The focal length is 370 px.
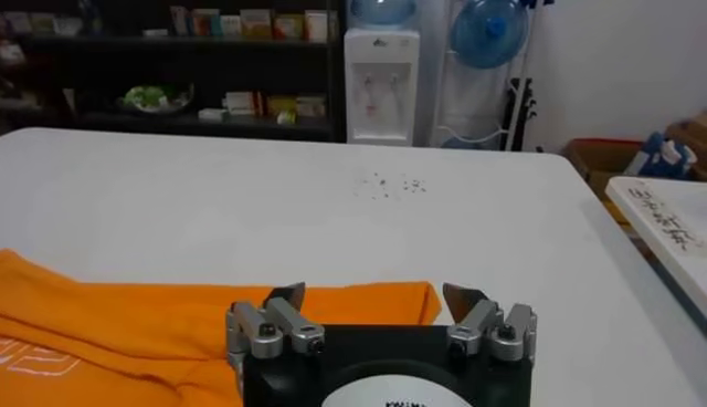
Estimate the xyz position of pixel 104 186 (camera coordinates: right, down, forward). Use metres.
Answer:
(-0.429, -0.036, 0.615)

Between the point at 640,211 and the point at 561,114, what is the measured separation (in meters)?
1.588

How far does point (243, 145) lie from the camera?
750 millimetres

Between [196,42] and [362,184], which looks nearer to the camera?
[362,184]

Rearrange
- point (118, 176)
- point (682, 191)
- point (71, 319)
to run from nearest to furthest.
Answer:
point (71, 319), point (682, 191), point (118, 176)

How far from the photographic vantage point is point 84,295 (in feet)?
1.322

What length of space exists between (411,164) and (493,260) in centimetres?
27.3

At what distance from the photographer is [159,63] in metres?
1.923

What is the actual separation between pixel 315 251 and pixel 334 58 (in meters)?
1.344

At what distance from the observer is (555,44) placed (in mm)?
1662

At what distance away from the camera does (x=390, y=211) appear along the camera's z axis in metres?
0.543

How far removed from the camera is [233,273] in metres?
0.436

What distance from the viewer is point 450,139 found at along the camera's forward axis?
1.758 meters

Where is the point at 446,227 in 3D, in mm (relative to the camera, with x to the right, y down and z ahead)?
(124, 27, 510)

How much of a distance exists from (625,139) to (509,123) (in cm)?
65.6

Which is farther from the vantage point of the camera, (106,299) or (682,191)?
(682,191)

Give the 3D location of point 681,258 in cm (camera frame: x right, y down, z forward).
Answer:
(34.1, 5.3, 38.2)

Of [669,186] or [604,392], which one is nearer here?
[604,392]

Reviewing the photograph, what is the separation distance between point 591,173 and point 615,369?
1554mm

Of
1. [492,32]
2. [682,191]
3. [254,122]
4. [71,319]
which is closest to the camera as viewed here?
[71,319]

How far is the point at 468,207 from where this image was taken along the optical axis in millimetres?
552

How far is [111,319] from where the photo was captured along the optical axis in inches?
14.74

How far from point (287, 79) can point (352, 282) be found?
166.2cm
